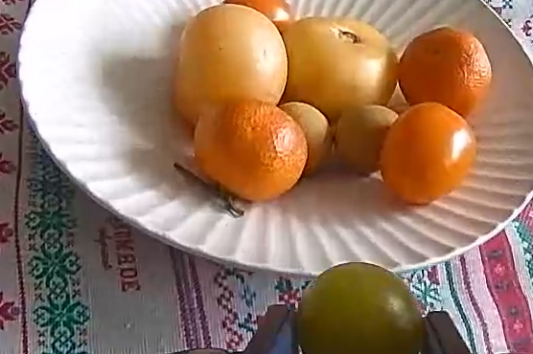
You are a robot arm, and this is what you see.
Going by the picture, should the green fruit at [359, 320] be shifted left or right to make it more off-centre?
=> right
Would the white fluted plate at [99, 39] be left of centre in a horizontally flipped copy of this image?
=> no
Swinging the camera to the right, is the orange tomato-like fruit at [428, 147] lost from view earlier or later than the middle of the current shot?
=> later
